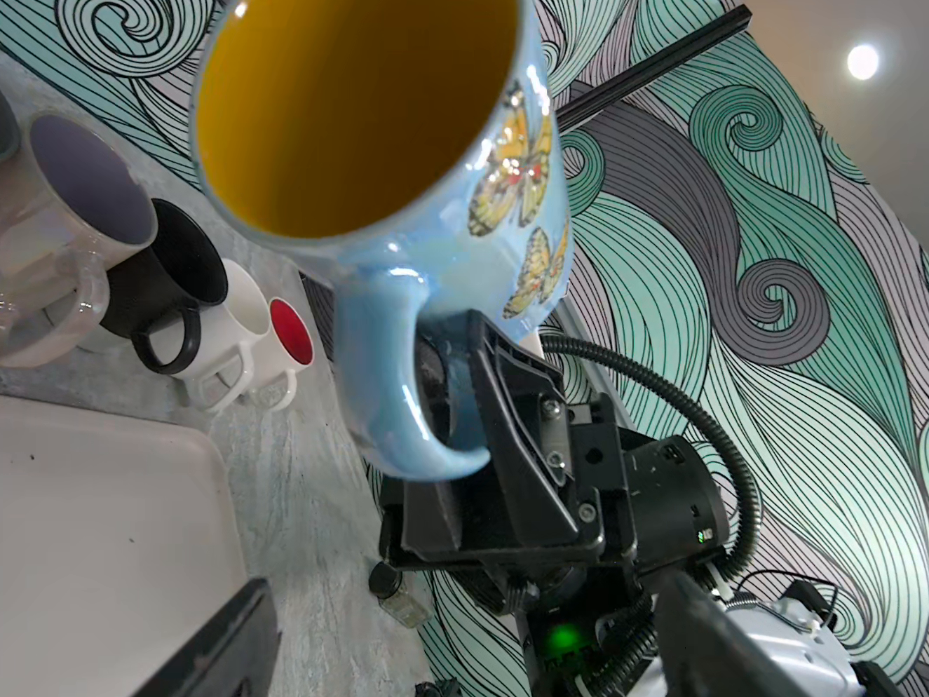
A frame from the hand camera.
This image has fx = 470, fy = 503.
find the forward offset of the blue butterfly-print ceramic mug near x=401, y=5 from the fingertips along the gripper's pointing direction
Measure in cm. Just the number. 9.0
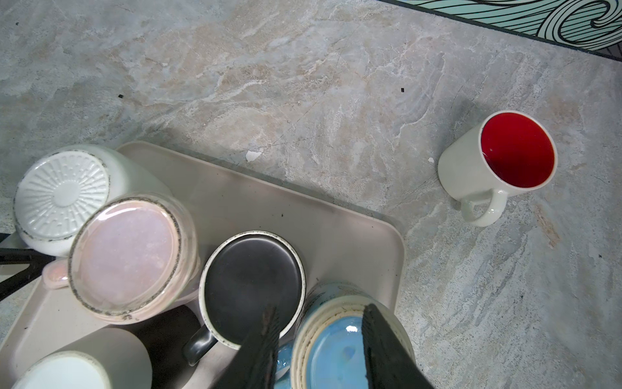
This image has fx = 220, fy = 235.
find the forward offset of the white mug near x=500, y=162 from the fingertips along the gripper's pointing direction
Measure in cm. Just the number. 20.8
